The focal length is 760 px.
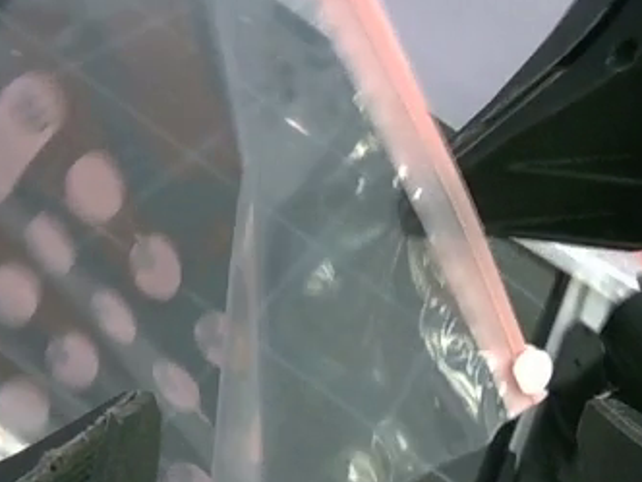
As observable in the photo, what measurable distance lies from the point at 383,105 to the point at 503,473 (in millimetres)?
345

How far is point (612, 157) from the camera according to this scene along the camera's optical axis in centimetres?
22.7

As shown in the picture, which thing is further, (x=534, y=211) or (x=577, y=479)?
(x=577, y=479)

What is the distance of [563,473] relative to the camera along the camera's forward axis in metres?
0.496

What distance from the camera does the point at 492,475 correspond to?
48.4 cm

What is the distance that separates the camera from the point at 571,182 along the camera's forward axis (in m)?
0.228

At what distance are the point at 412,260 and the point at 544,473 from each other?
0.318 m

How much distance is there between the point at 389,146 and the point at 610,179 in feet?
0.224

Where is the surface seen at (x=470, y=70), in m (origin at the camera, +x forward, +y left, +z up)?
(0.754, -0.148, 0.165)

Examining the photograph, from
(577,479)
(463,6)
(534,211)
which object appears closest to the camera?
(534,211)

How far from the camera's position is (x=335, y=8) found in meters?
0.218

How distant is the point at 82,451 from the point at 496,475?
1.379 feet

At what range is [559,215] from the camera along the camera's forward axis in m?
0.236

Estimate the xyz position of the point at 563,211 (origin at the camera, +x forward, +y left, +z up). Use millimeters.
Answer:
(236, -76, 9)

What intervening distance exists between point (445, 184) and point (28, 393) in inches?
9.73

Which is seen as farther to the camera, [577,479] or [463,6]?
[463,6]

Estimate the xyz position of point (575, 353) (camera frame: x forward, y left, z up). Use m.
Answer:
(0.533, -0.185, -0.081)

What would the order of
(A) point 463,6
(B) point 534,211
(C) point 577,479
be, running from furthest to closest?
(A) point 463,6
(C) point 577,479
(B) point 534,211

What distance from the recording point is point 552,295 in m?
0.634

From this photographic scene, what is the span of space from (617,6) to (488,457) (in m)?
0.351

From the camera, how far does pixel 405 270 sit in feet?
0.791

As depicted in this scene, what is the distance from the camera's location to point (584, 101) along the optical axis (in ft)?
0.698
